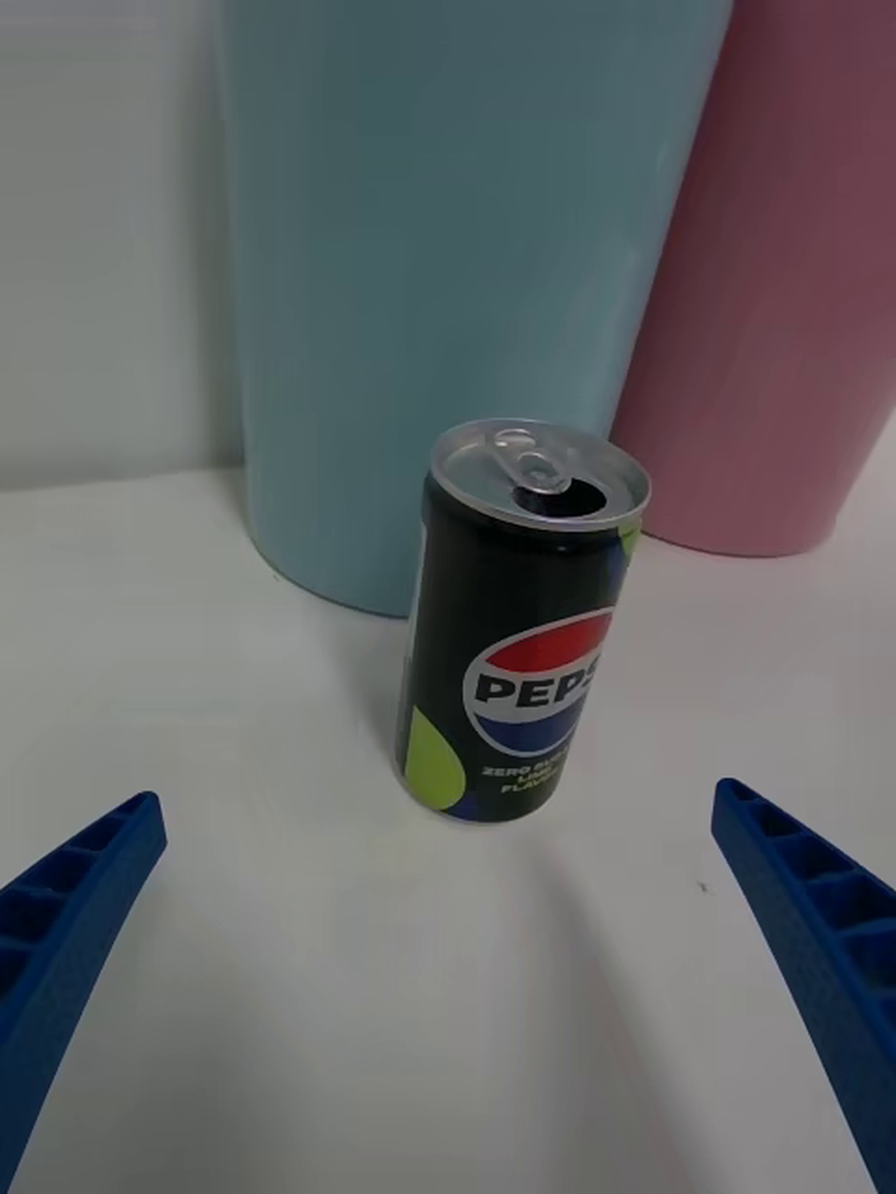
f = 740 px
Measure longest side of the can seen at x=523, y=625. -> Looks like 0.112 m.
Guess how far the can seen at x=523, y=625 is from the lens. -> 0.166 m, roughly.
I'm curious how wide the can seen at x=523, y=625 is. -> It's about 0.048 m across.
